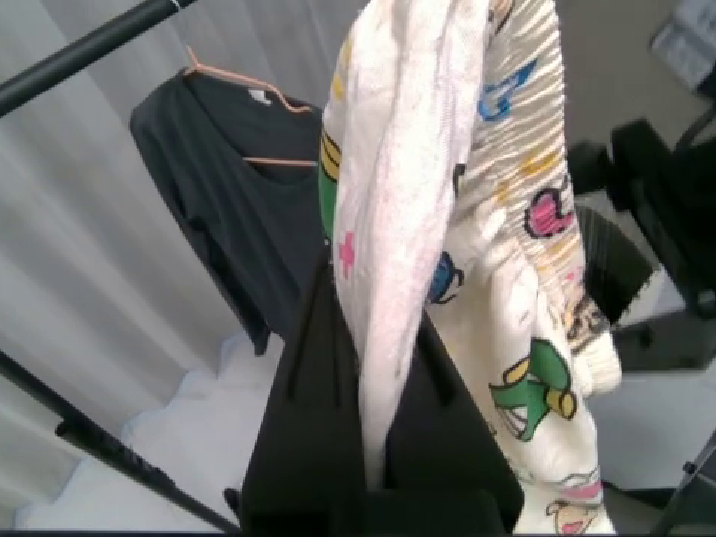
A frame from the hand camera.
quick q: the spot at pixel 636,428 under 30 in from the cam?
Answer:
no
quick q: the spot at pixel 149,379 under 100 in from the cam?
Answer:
yes
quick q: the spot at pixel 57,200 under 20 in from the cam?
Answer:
no
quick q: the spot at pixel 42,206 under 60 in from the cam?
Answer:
yes
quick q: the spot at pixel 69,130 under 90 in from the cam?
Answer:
yes
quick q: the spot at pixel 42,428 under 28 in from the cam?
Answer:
no
